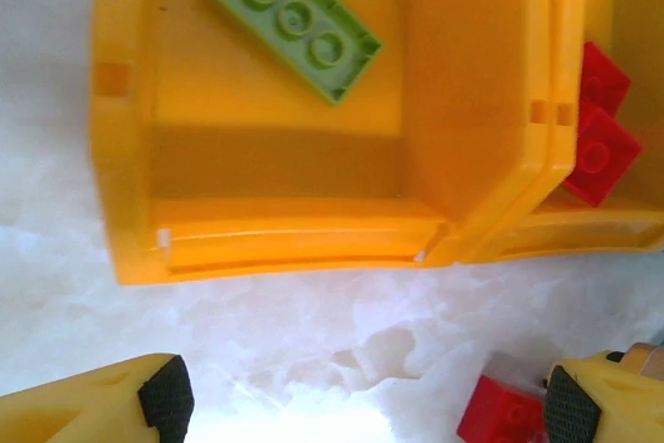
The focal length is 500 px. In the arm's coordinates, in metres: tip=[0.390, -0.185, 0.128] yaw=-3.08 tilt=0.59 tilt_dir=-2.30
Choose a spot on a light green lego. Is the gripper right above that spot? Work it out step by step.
Light green lego: at (293, 10)
Spot straight below the gripper: (244, 273)
Error right in the picture ~ 0.016 m
Error up in the picture ~ 0.100 m
Picture right, in the arm's axes = (cos(yaw), sin(yaw)) = (cos(-3.08), sin(-3.08)) = (-0.998, -0.062)
Picture up, in the arm's axes = (-sin(yaw), cos(yaw)) = (0.062, -0.998)
Move = error right * picture right + error up * picture up = 0.016 * (-0.998, -0.062) + 0.100 * (0.062, -0.998) = (-0.010, -0.101) m
Goal = tip + move = (0.390, -0.185) + (-0.010, -0.101) = (0.380, -0.286) m
Length of the move = sqrt((-0.010)**2 + (-0.101)**2) = 0.101 m
Lined up (within 0.02 m)? 0.101 >= 0.02, so no
